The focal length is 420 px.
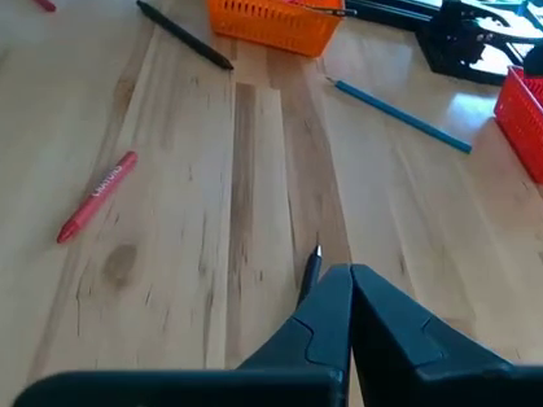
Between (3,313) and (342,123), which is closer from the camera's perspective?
(3,313)

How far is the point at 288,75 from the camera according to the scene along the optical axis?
0.444 meters

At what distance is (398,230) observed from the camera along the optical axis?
32.4cm

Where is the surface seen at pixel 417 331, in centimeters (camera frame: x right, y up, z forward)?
(2.4, -2.1, 6.7)

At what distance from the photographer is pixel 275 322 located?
0.252 meters

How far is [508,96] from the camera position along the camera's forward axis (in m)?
0.451

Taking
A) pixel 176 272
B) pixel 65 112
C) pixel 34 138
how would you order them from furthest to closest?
1. pixel 65 112
2. pixel 34 138
3. pixel 176 272

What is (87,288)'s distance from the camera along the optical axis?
0.245m

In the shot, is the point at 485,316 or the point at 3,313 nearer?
the point at 3,313

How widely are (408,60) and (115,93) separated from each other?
362 mm

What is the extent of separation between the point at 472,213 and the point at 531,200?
0.084 metres

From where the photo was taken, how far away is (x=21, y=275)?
24.3 cm

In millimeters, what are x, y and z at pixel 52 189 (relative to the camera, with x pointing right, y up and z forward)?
(-141, 9, 286)

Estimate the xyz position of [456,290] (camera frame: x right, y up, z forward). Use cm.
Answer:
(13.5, -6.4, 29.4)

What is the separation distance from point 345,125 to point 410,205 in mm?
108

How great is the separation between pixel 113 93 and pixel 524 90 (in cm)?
40.5

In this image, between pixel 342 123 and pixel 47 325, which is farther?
pixel 342 123

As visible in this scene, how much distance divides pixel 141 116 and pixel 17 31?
5.86 inches

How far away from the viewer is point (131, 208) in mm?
288

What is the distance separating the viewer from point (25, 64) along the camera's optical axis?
36.5 cm

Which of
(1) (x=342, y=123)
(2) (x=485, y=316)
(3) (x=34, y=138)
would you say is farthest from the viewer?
(1) (x=342, y=123)

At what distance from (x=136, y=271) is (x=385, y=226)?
0.183 meters

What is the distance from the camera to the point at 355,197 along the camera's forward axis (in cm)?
33.9
